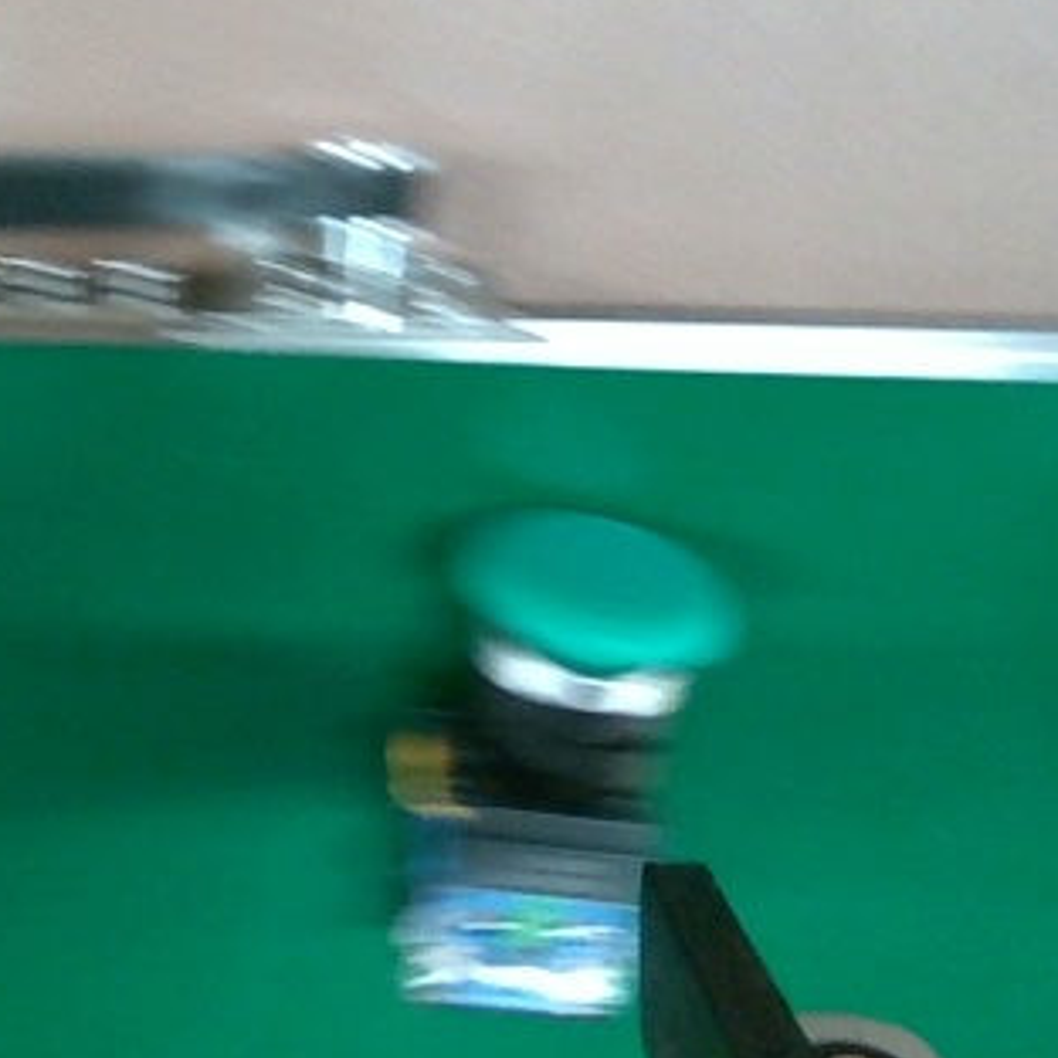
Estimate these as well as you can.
Determine the length of the green-capped button at (x=608, y=598). Measure in centimeters. Return JSON.
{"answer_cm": 5.0}
Please report the distance between the lens and the green-capped button at (x=608, y=598). Measure in centimeters. Return JSON.
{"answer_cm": 20.8}
